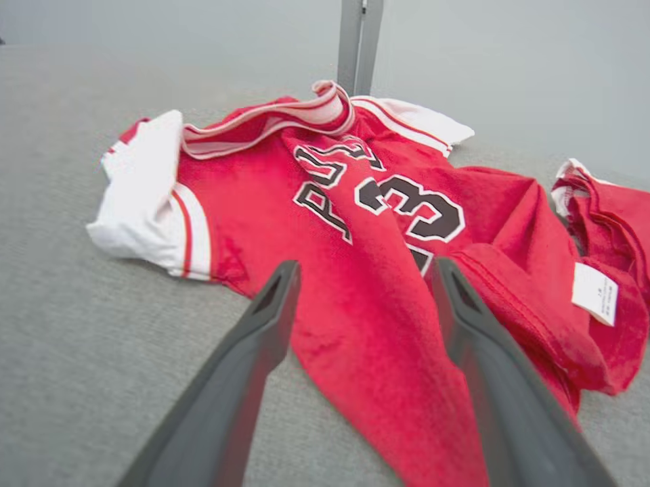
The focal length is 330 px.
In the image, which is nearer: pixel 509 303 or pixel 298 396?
pixel 509 303

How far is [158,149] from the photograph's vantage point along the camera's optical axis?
0.231 m

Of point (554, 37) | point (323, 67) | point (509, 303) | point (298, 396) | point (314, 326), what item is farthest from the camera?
point (323, 67)

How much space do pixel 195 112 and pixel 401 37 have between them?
17.36 inches

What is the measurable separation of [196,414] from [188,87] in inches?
16.46

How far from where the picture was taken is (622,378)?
6.04 inches

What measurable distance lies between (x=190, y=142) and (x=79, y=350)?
0.160 metres

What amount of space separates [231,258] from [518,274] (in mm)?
161

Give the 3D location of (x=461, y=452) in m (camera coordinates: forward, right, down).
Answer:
(0.143, 0.061, 0.094)

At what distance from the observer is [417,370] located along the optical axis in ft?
0.544

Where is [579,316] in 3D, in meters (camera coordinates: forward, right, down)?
(0.162, 0.132, 0.038)

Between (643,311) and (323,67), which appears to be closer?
(643,311)

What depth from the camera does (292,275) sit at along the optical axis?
0.102 metres

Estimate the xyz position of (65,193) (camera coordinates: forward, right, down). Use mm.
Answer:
(251, -188, -37)

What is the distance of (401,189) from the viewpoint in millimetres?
247

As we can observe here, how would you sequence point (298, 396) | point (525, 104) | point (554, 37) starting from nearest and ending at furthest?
point (298, 396) < point (554, 37) < point (525, 104)

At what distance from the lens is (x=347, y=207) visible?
0.210 metres

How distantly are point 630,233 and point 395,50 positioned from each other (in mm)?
552

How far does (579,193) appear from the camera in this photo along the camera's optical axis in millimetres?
251

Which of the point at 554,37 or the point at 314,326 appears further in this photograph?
the point at 554,37

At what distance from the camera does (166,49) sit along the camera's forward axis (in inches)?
30.95

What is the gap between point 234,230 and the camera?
0.231m

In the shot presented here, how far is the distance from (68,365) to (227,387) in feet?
0.510
